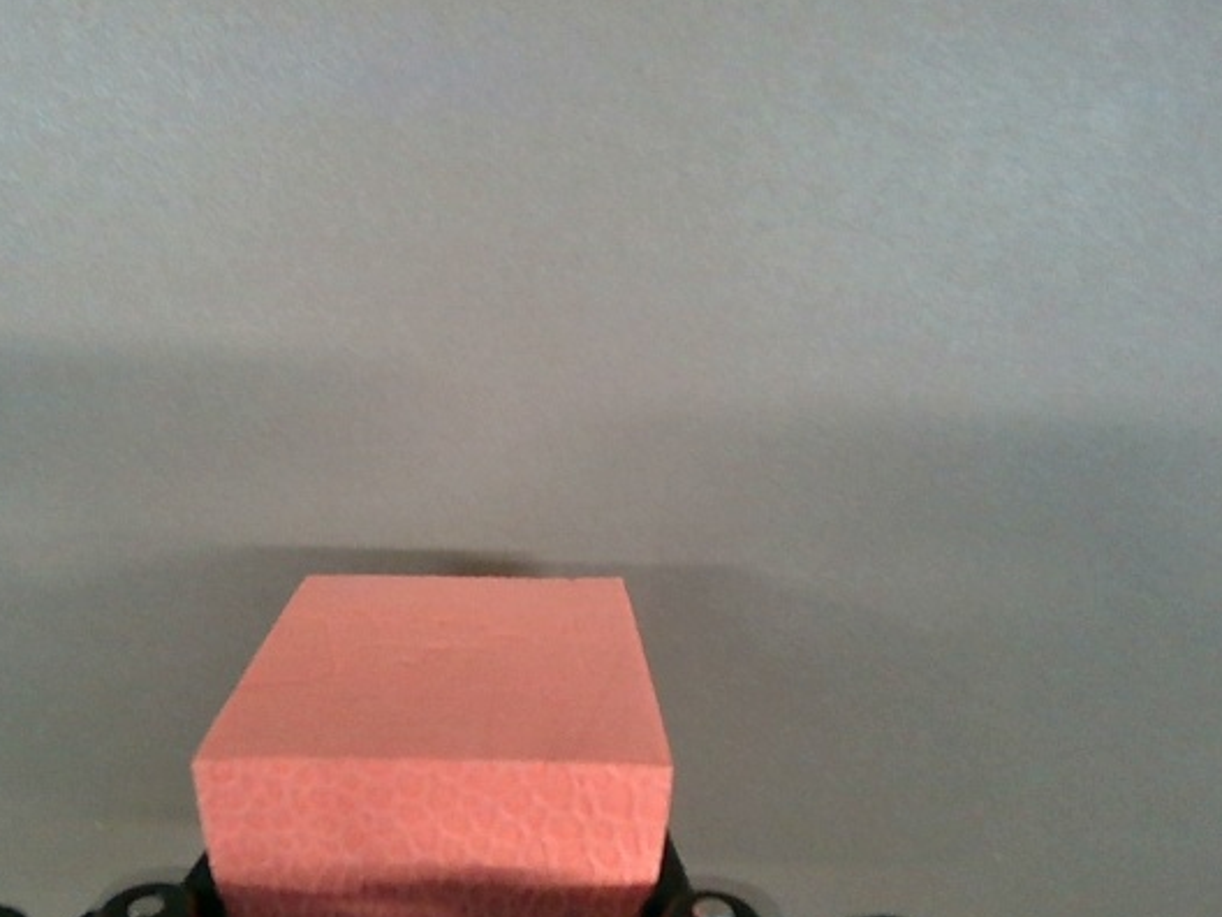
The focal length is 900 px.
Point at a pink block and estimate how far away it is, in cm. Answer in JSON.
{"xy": [433, 769], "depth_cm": 11.1}
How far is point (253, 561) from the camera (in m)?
0.21
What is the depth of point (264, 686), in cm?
12.7
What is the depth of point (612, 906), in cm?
11.8
